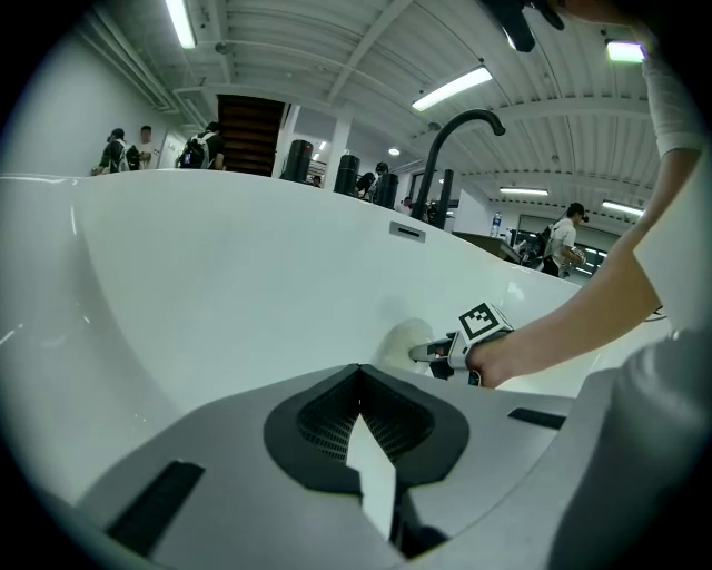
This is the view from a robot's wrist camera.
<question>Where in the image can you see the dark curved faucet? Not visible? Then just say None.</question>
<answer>[435, 146]</answer>
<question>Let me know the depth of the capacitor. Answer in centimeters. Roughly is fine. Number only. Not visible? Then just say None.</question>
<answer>None</answer>
